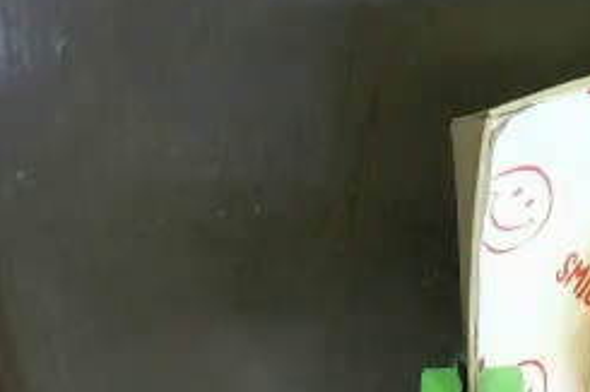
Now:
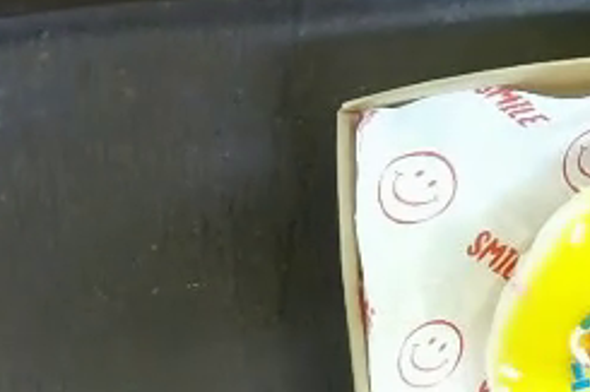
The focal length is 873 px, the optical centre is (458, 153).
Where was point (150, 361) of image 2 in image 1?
[210, 289]
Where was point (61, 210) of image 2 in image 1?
[124, 130]
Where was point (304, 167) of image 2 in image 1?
[377, 85]
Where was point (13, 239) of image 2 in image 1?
[72, 161]
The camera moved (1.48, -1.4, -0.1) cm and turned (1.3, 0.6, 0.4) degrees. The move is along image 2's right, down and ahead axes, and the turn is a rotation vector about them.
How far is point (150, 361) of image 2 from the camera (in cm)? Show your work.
Same point in image 1: (210, 289)
Lens distortion: too large to triangulate
Depth by eye ≈ 20.7 cm
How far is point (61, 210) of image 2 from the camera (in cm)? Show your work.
Same point in image 1: (124, 130)
Lens distortion: too large to triangulate
Depth by eye ≈ 19.3 cm
